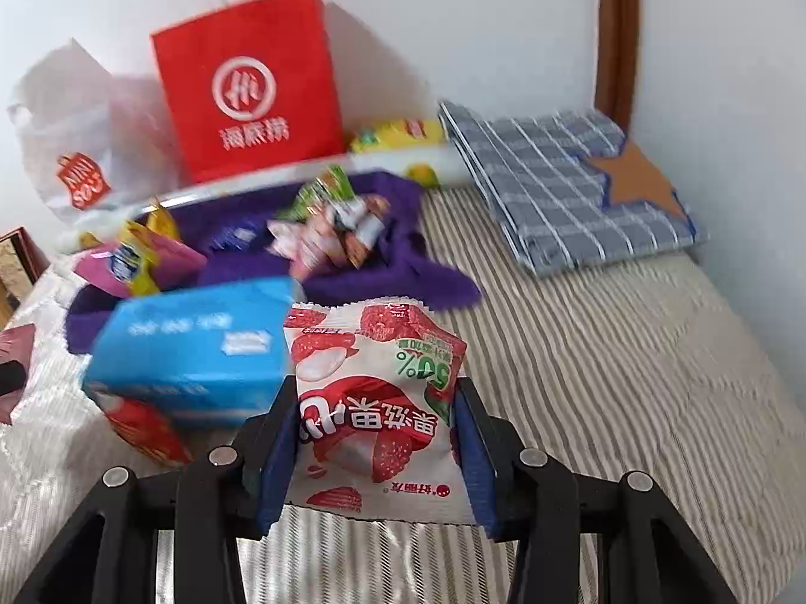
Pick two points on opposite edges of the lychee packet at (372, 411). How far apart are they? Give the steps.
Real span: about 4.4 cm
Edge pixels: (300, 413), (452, 410)
Span in pixels = sqrt((452 - 300)^2 + (413 - 410)^2) = 152 px
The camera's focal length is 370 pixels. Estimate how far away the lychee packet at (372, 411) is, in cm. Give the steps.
Depth = focal length * real span / span in pixels = 370 * 4.4 / 152 = 10.7 cm
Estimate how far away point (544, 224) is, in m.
0.311
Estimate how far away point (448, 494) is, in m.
0.098
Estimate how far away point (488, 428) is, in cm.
8.9
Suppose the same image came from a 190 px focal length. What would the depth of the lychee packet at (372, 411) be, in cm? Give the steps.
Depth = focal length * real span / span in pixels = 190 * 4.4 / 152 = 5.5 cm
